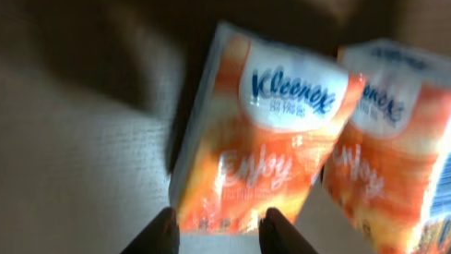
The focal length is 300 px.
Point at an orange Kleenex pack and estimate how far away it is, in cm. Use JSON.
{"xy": [409, 163], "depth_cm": 9.3}
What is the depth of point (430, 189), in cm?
9.2
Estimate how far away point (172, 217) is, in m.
0.092
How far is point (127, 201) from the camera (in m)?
0.133
